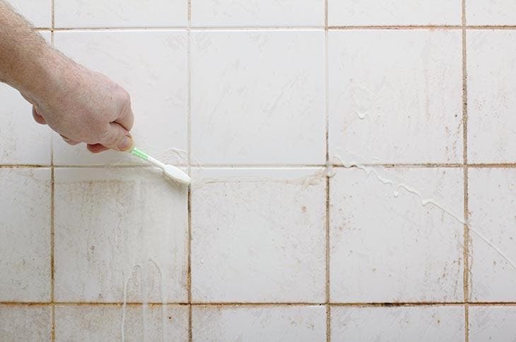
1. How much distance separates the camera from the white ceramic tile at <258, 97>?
~854 millimeters
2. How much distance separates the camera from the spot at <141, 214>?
~856 millimeters
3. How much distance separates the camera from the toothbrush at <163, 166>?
~846 millimeters
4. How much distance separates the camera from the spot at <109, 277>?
~857 millimeters
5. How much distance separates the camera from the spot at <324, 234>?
~854 millimeters
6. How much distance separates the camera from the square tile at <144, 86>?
~856 millimeters
